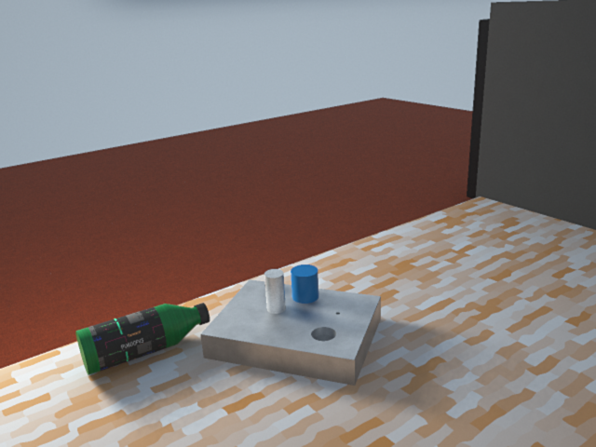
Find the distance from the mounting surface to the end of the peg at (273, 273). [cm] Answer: 6 cm
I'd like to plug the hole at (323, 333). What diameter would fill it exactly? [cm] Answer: 3 cm
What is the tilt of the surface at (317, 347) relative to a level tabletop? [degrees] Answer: 1°
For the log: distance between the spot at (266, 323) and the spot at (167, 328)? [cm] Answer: 13 cm
